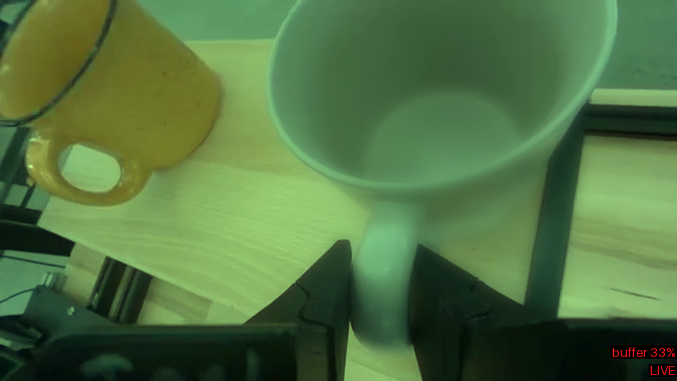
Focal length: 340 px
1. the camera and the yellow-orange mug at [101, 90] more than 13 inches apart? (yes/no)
no
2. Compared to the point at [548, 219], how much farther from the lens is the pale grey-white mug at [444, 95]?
Just about 1.7 inches.
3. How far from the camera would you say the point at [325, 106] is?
Roughly 5.9 inches from the viewpoint.
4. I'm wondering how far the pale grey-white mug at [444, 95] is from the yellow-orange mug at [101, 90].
I'd say 7.2 inches.
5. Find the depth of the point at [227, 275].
It's 8.4 inches away.
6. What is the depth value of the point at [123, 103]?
7.8 inches.
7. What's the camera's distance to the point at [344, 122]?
The camera is 6.4 inches from the point at [344, 122].
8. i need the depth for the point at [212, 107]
About 9.9 inches.
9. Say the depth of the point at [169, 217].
I'd estimate 9.7 inches.
